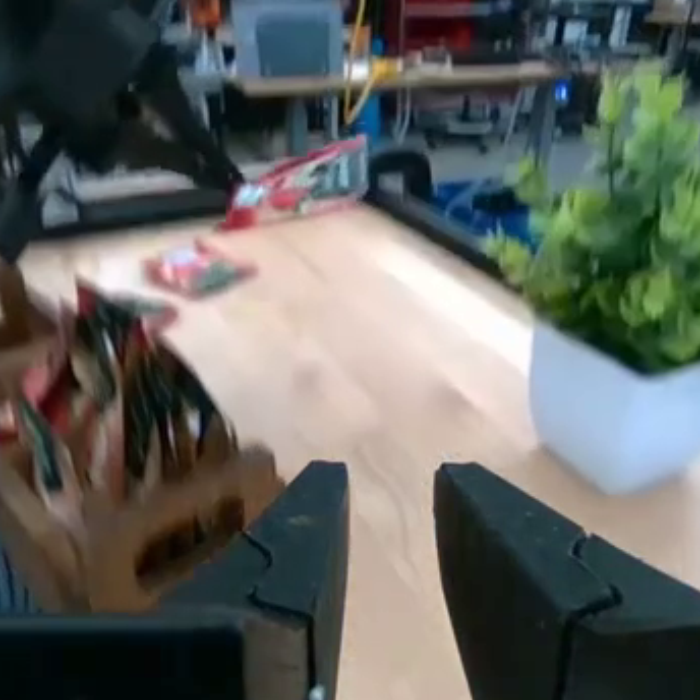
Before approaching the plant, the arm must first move 104 millimetres right and 18 millimetres up.
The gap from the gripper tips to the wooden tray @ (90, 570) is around 119 millimetres.
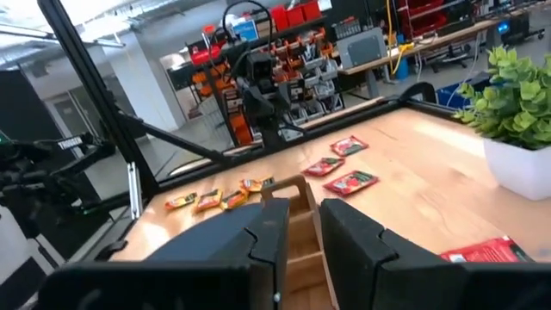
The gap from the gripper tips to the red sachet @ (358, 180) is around 386 millimetres.
